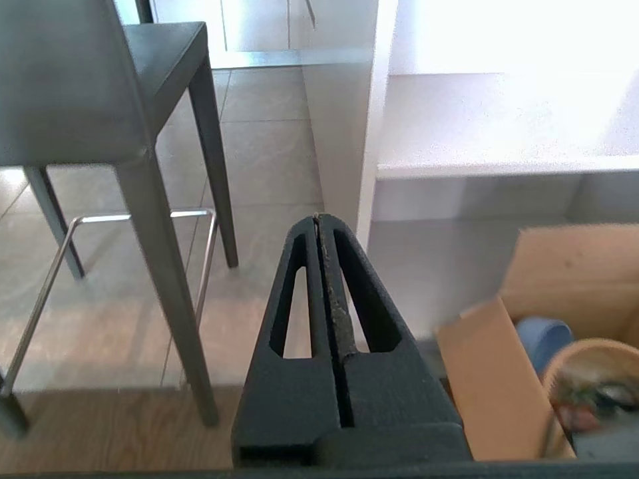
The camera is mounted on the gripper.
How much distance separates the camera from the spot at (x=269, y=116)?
175.4 cm
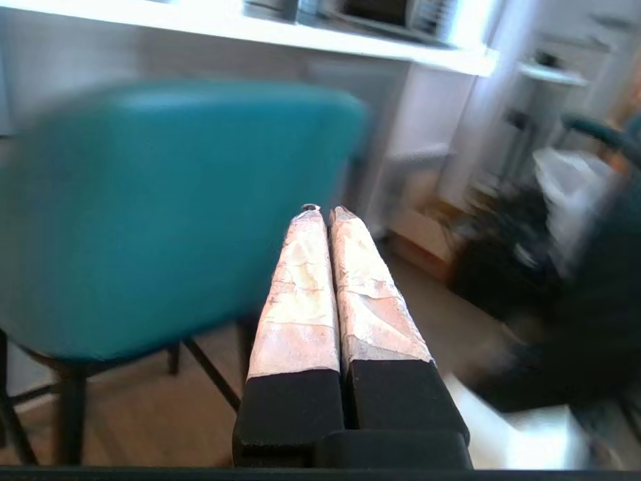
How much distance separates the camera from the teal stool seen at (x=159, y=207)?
34.2 cm
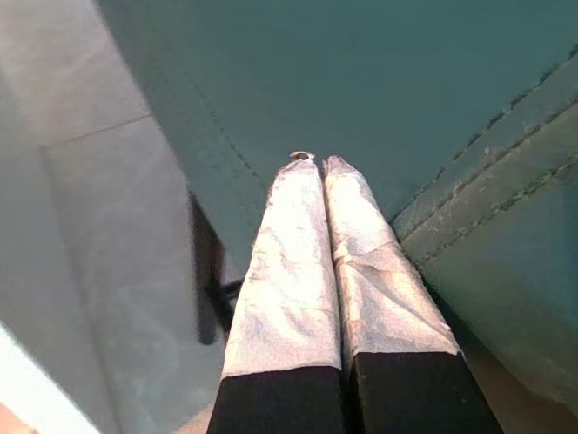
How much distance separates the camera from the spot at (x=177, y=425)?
73.6 cm
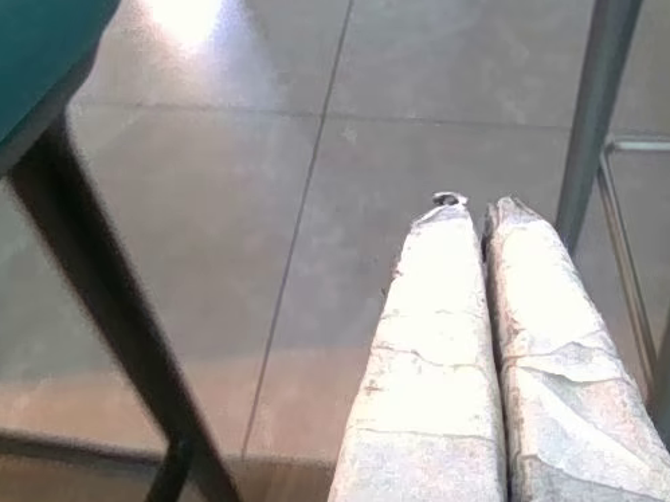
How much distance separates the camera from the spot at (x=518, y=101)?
132.6 cm
